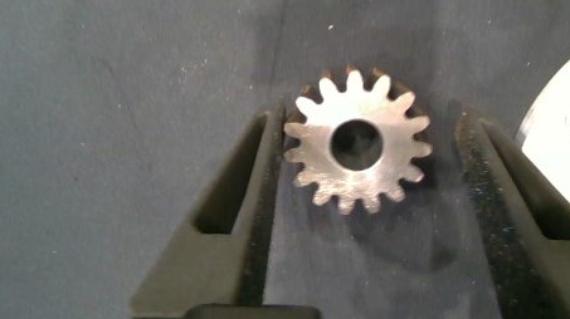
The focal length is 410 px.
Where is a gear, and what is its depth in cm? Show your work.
Location: (355, 108)
Endpoints: (354, 70), (360, 198)
Apparent size = √((360 - 354)² + (198 - 70)²) = 128 px
Actual size ≈ 4.0 cm
Distance = focal length · actual size / apparent size = 410 · 4.0 / 128 = 12.8 cm
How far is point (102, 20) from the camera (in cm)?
13.1
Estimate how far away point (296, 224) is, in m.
0.148
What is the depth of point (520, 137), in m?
0.139
